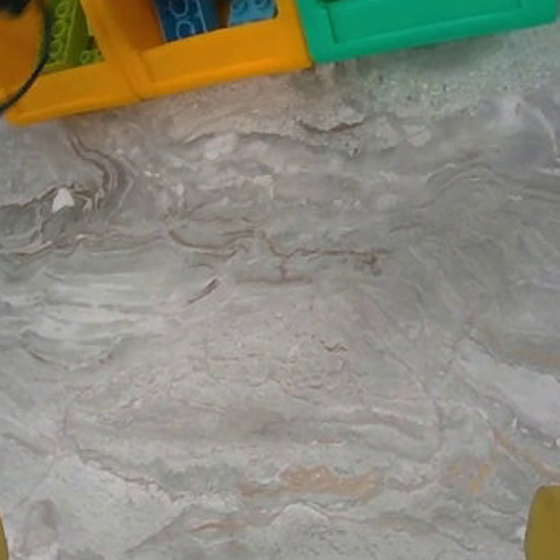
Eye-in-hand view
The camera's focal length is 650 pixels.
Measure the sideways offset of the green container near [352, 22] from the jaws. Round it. It's 5 cm to the right.
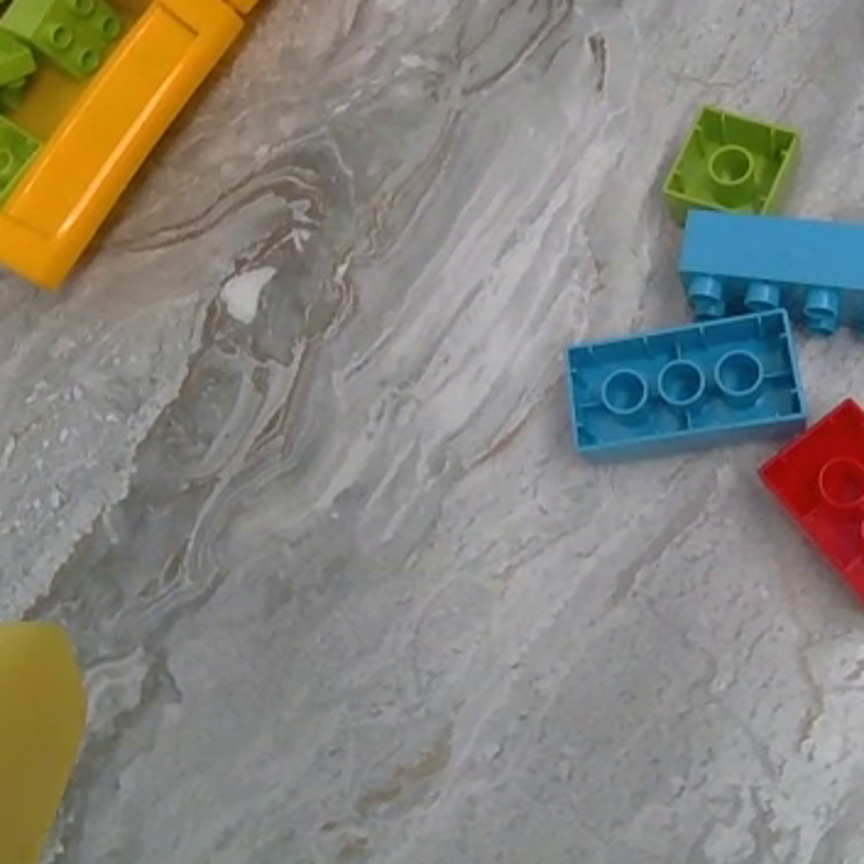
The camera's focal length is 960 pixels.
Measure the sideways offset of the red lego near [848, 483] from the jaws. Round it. It's 8 cm to the right.
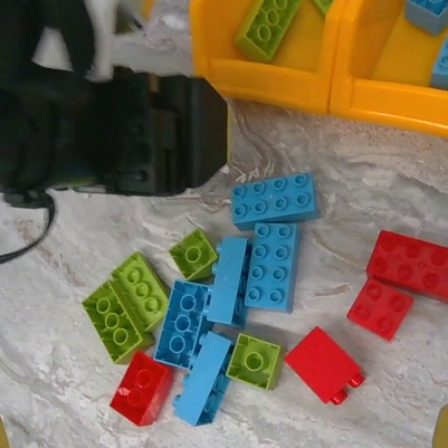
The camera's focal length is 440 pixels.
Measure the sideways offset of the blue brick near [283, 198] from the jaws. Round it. It's 5 cm to the right.
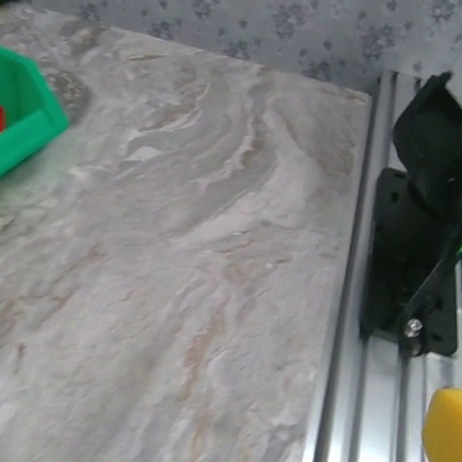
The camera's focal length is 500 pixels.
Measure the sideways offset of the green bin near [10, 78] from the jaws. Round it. It's 15 cm to the left.
